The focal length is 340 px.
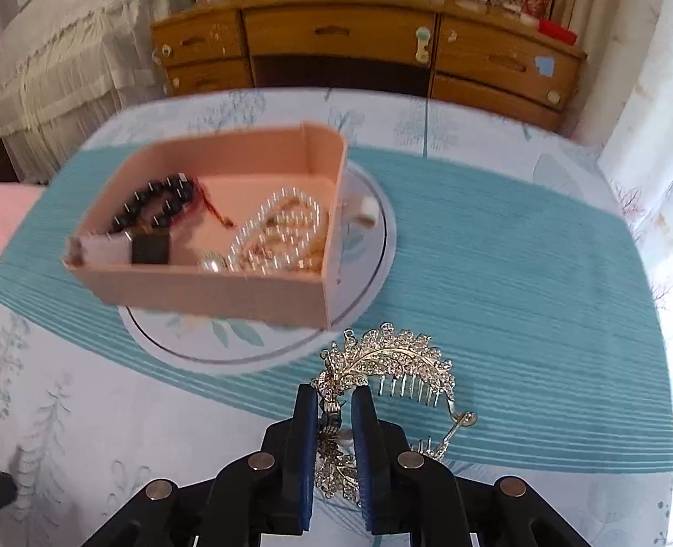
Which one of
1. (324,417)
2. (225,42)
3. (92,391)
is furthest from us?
(225,42)

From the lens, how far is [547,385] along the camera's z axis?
0.153 m

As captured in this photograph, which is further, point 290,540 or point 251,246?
point 251,246

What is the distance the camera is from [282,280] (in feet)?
0.467

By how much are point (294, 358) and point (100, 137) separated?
1.402ft

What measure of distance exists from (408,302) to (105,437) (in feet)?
0.640

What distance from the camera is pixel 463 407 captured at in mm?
150

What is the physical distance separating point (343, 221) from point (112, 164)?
0.296 meters

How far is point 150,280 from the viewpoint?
156 mm

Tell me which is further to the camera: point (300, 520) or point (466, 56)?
point (466, 56)

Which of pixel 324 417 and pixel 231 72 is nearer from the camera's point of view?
pixel 324 417

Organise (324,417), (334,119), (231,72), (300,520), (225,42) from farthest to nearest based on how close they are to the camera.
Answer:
(231,72) > (225,42) > (334,119) > (324,417) > (300,520)

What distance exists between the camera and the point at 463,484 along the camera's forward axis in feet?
0.216

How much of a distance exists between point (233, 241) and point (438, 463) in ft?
0.604

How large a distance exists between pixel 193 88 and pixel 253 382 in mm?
1083

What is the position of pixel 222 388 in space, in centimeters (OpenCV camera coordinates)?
(-6.0, 5.9, 15.9)

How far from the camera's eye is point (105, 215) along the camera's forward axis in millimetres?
197

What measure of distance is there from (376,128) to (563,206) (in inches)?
7.23

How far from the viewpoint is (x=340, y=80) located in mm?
781

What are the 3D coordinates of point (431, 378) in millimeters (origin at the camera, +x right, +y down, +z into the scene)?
(38, 42, 126)

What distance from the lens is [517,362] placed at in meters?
0.162

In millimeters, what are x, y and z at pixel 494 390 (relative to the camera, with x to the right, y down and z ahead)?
(84, 59, 154)

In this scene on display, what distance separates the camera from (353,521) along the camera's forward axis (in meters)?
0.120
